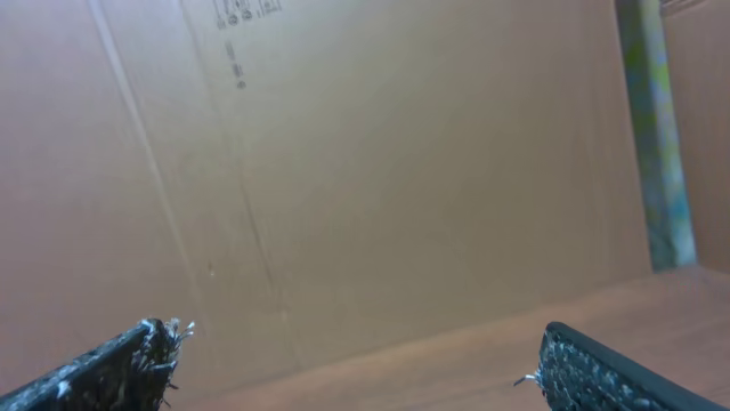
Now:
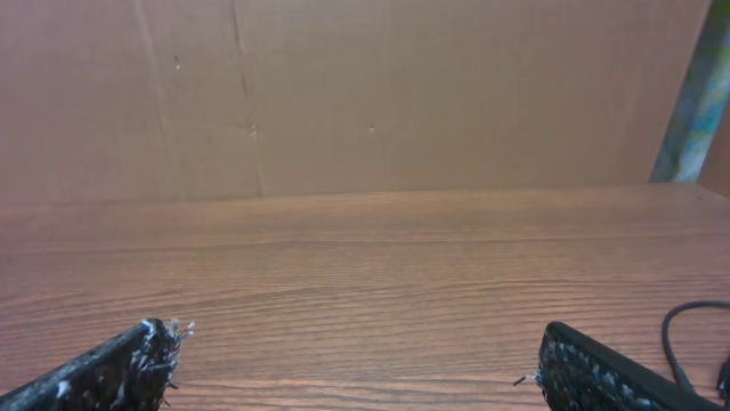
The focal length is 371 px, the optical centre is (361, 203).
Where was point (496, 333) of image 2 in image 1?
out of view
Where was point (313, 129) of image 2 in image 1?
[335, 298]
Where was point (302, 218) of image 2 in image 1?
[343, 388]
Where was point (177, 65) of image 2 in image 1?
[211, 272]
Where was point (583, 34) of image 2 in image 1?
[541, 169]
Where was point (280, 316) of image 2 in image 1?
out of view
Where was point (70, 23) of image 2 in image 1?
[122, 260]
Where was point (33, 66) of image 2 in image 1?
[93, 301]
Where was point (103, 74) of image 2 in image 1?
[150, 294]
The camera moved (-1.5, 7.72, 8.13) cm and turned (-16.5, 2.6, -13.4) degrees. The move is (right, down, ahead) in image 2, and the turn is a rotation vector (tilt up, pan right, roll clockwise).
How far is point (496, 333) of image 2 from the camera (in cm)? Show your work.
Same point in image 1: out of view, so can't triangulate
Depth by eye ≈ 33.8 cm
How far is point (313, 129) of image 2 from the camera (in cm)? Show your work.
Same point in image 1: (335, 298)
Lens distortion: small
With the camera's turn undone = (335, 298) rotated by (16.5, -2.6, 13.4) degrees = (310, 180)
Parallax in y = 180 - 129 = 51 px
Pixels from centre = 180 - 203 = -23 px
Depth = (focal length × move down - pixels from centre × move ahead) / parallax = (371 × 7.72 - (-23) × 8.13) / 51 = (2864.12 - (-186.99)) / 51 = 3051.11 / 51 = 59.8 cm
